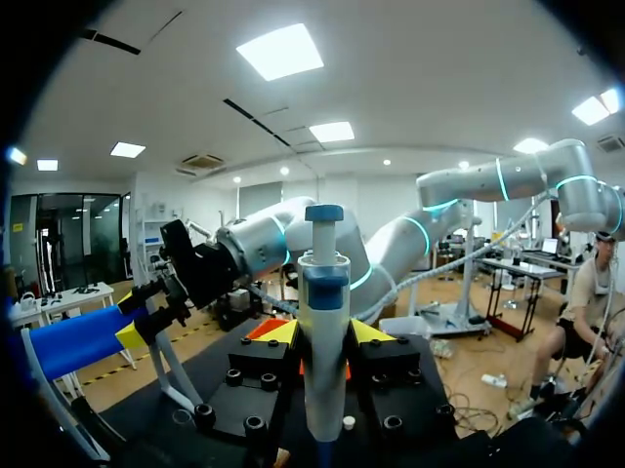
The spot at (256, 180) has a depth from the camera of 544 centimeters.
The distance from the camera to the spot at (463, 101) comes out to 158 centimeters.
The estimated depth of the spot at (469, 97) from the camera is 144 centimeters.
